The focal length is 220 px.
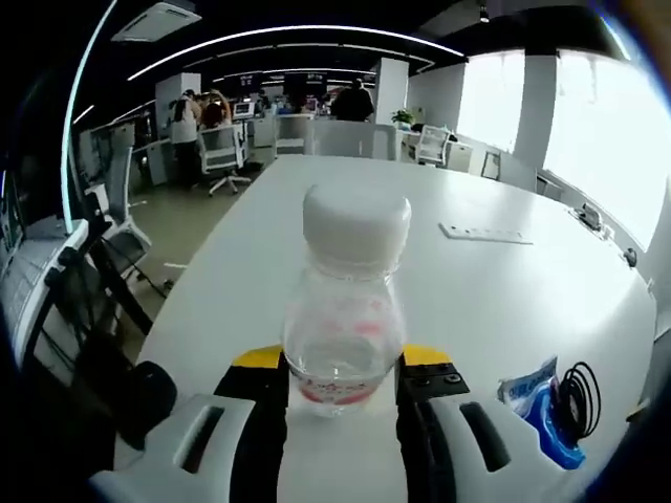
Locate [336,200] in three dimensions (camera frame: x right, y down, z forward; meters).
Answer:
(-0.002, -0.012, 0.055)

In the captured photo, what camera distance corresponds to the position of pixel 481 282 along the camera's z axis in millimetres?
294

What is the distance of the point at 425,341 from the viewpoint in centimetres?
21.3

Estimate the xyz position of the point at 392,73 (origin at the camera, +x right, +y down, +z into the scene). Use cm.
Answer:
(124.2, -435.4, 411.3)

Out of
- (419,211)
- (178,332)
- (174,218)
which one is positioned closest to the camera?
(178,332)

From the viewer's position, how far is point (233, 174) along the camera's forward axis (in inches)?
101.62

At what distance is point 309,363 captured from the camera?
8.0 centimetres

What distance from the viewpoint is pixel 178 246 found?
5.064ft

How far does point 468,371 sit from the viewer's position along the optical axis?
7.03 inches

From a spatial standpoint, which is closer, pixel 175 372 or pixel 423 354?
pixel 423 354

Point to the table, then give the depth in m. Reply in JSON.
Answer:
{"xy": [471, 294], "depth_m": 0.272}

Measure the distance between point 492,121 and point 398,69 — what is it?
300.0 cm

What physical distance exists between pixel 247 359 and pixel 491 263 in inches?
15.84

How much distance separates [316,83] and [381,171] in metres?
2.795

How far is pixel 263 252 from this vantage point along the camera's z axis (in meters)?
0.319

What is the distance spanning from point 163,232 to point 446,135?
12.477ft

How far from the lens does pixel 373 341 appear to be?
79 millimetres

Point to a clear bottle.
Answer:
(345, 313)

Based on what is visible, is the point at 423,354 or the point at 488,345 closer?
the point at 423,354
